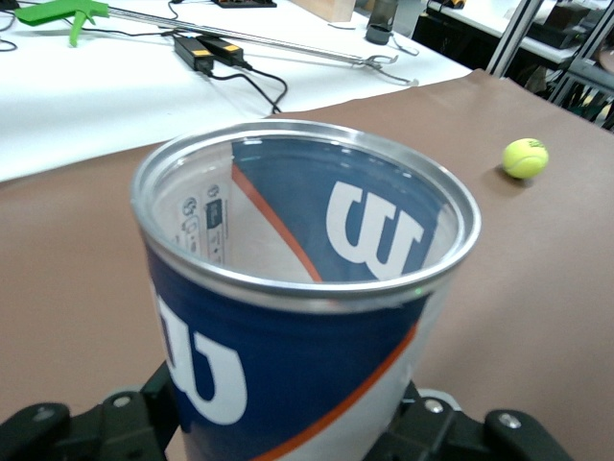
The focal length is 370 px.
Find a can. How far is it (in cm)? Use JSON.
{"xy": [308, 242], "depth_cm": 17.1}
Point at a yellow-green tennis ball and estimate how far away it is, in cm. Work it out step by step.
Position in the image: (525, 156)
Endpoints: (525, 138), (525, 178)
Apparent size = 178 - 138 = 40 px
Actual size: about 6.6 cm
Distance from the camera = focal length * actual size / apparent size = 370 * 6.6 / 40 = 61.0 cm
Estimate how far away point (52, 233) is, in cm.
39.2
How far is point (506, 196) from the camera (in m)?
0.601
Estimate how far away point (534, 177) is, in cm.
66.1
